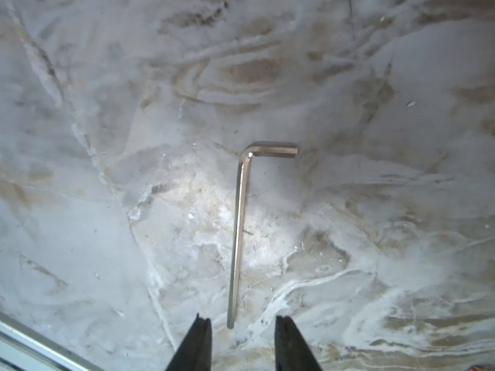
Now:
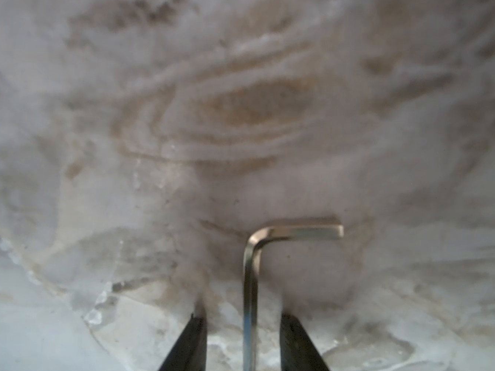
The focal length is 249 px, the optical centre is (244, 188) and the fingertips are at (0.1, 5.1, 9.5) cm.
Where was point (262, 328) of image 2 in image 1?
[246, 231]
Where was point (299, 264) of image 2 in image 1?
[272, 179]
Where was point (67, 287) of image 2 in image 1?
[122, 187]
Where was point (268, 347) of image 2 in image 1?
[249, 248]
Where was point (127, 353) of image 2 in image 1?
[151, 248]
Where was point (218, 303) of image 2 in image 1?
[219, 207]
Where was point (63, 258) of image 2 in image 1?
[125, 163]
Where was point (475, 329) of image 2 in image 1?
[389, 243]
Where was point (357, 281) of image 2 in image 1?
[308, 195]
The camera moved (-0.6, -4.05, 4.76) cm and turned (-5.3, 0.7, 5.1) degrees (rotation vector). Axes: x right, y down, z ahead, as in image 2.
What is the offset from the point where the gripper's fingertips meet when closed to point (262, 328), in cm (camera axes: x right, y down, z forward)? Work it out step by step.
In image 1: (246, 231)
Lens distortion: small
Corrected for the turn = (246, 231) rotated by (5.3, -0.7, -5.1) degrees = (246, 207)
Parallax in y = 207 − 328 = -121 px
Pixels from centre = 207 − 188 = 19 px
Depth = (focal length × move down − pixels from centre × move ahead) / parallax = (249 × (-4.05) − 19 × 4.76) / (-121) = (-1008.45 − 90.44) / (-121) = -1098.89 / (-121) = 9.1 cm
Right of the camera ≈ 0.7 cm
Down from the camera ≈ 4.8 cm
From the fingertips = (right, down, depth) − fingertips = (0.7, 4.8, 9.1) − (0.1, 5.1, 9.5) = (0.6, -0.3, -0.4) cm
Would closing now pinch that exact spot? yes
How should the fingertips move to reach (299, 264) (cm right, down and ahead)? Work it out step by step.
In image 1: (272, 179)
Lens distortion: small
Corrected for the turn = (272, 179) rotated by (5.3, -0.7, -5.1) degrees = (267, 154)
Parallax in y = 154 − 264 = -110 px
Pixels from centre = 154 − 188 = -34 px
Depth = (focal length × move down − pixels from centre × move ahead) / parallax = (249 × (-4.05) − (-34) × 4.76) / (-110) = (-1008.45 − (-161.84)) / (-110) = -846.61 / (-110) = 7.7 cm
Right of the camera ≈ 1.7 cm
Down from the camera ≈ 2.2 cm
From the fingertips = (right, down, depth) − fingertips = (1.7, 2.2, 7.7) − (0.1, 5.1, 9.5) = (1.6, -2.9, -1.8) cm
Would closing now pinch that exact spot? no
